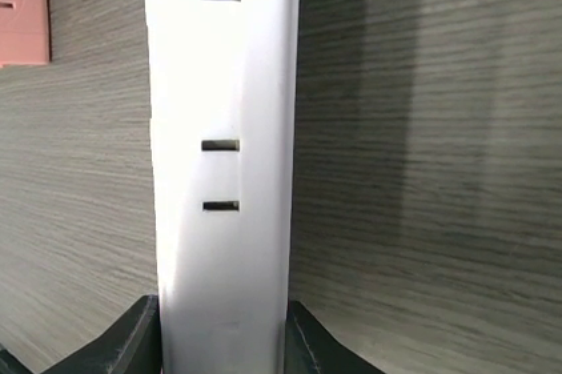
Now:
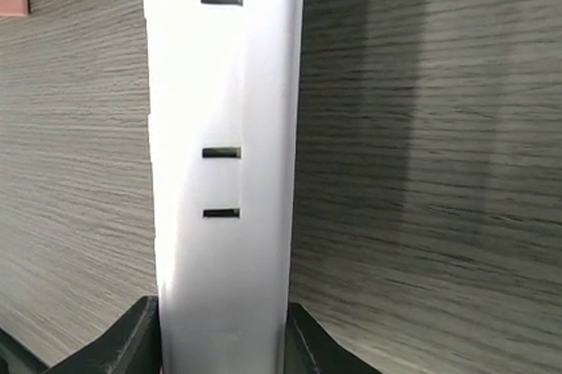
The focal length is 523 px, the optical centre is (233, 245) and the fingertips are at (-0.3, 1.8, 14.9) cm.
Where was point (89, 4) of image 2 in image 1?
[109, 57]
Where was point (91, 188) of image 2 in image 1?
[106, 231]
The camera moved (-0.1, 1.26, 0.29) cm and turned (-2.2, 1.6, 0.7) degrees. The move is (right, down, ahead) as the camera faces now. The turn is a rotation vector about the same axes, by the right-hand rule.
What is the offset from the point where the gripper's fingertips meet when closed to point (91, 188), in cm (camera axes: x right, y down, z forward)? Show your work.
In image 1: (106, 231)
Lens distortion: small
With the camera's turn undone = (106, 231) rotated by (2.2, -1.6, -0.7) degrees = (90, 212)
Shift in y = 212 - 188 = 24 px
Pixels from centre = 212 - 245 = -33 px
Depth = (focal length * move down - pixels from centre * move ahead) / shift = (523 * 1.26 - (-33) * 0.29) / 24 = (658.98 - (-9.57)) / 24 = 668.55 / 24 = 27.9 cm
Right of the camera = (x - centre x) * depth / focal length = (91 - 233) * 27.9 / 523 = -7.6 cm
Down from the camera = (y - centre y) * depth / focal length = (188 - 245) * 27.9 / 523 = -3.0 cm
From the fingertips = (right, down, depth) - fingertips = (-7.6, -3.0, 27.9) - (-0.3, 1.8, 14.9) = (-7.3, -4.8, 13.0) cm
Would closing now pinch that exact spot? no
